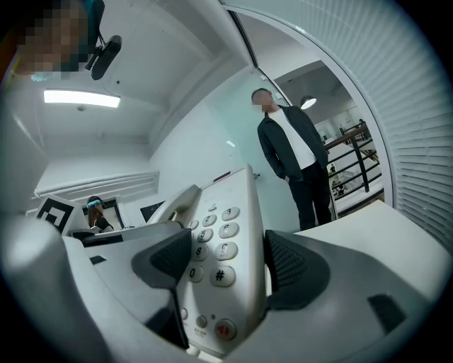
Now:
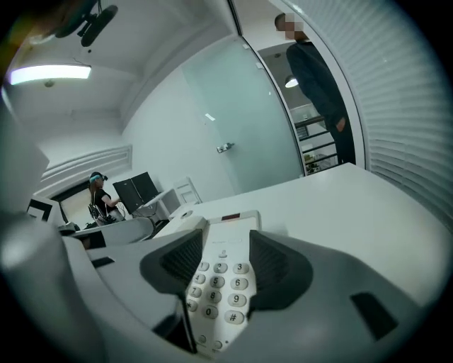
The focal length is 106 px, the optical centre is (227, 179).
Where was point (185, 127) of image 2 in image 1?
[210, 158]
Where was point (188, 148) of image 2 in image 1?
[214, 178]
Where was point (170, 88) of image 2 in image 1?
[195, 120]
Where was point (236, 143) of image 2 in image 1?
[261, 173]
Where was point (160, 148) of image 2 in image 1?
[186, 176]
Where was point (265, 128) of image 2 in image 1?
hidden
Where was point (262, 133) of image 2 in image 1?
hidden
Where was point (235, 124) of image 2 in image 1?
[259, 154]
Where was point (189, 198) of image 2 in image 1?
hidden
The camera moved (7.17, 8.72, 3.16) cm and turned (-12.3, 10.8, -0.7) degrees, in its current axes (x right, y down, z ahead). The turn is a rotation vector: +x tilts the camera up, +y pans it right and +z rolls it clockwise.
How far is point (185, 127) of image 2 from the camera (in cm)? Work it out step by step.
Match in image 1: (210, 158)
Lens distortion: too large to triangulate
Estimated depth ≈ 136.8 cm
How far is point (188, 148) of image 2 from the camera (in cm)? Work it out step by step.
Match in image 1: (214, 178)
Lens distortion: small
Corrected for the turn = (214, 178) rotated by (12.3, -10.8, 0.7) degrees = (192, 154)
Disparity in y = 154 - 148 = 6 px, too small to triangulate
Estimated depth ≈ 146.0 cm
